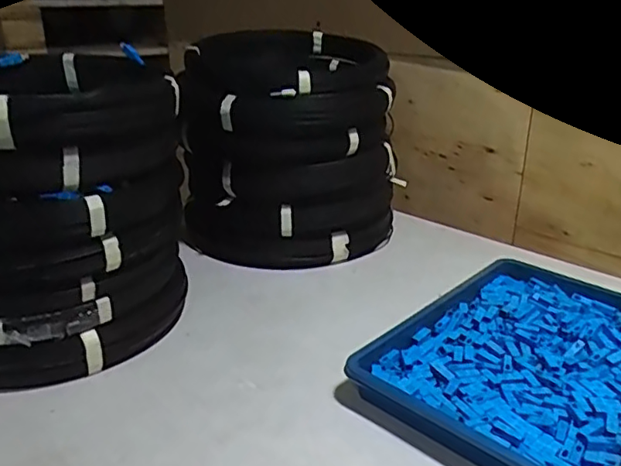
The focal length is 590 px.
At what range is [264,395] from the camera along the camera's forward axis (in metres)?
0.557

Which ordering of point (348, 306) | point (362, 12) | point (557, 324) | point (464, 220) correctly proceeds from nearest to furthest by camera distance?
1. point (557, 324)
2. point (348, 306)
3. point (464, 220)
4. point (362, 12)

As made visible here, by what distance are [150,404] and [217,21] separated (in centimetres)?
129.1

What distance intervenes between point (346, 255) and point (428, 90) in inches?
14.67

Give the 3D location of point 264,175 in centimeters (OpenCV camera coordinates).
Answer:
(-5.8, -7.3, 74.9)

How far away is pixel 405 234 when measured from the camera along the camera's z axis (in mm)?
887

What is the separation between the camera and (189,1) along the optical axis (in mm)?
1498

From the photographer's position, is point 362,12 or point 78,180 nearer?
point 78,180

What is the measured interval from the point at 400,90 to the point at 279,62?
10.07 inches

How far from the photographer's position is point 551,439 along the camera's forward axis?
1.563 feet

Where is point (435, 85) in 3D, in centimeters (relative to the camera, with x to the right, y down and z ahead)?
(20.8, -24.6, 99.1)

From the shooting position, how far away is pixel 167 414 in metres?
0.507

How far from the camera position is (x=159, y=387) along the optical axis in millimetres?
542

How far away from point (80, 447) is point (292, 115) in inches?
16.98

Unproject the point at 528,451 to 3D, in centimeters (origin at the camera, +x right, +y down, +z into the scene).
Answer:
(17.1, 17.1, 46.4)

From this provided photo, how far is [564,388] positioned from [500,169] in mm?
500

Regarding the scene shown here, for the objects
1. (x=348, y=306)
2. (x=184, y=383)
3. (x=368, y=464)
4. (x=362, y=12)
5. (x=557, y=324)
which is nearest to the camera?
(x=368, y=464)

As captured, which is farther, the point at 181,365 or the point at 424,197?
the point at 424,197

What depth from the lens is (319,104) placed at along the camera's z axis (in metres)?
0.713

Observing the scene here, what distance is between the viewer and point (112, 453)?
18.39 inches

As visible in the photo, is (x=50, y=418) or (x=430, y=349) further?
(x=430, y=349)

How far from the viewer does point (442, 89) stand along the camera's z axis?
98.4 cm

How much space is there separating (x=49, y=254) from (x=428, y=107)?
2.294 ft
